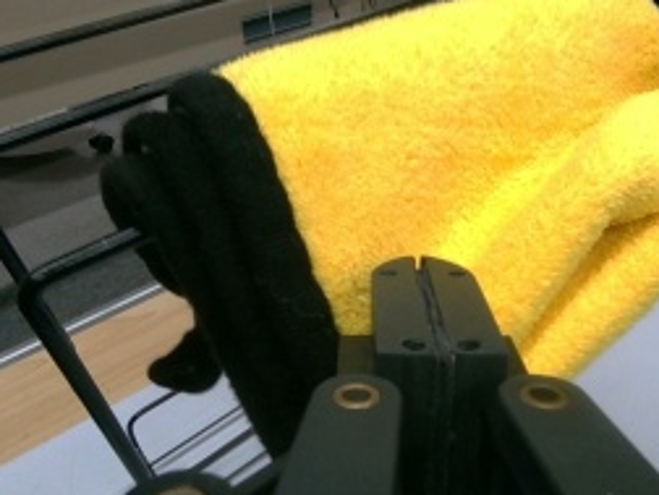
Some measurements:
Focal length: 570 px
Which of the spot at pixel (652, 375) and the spot at pixel (461, 150) is at the front, depth-wise? Format: JSON
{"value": "spot at pixel (461, 150)"}
How far are the spot at pixel (207, 11) and the spot at pixel (92, 459) from each other, in cm? Round it. Format: JSON
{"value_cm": 126}
Camera-to-spot at pixel (312, 176) range, in cm? Round it. Format: JSON
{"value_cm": 10}
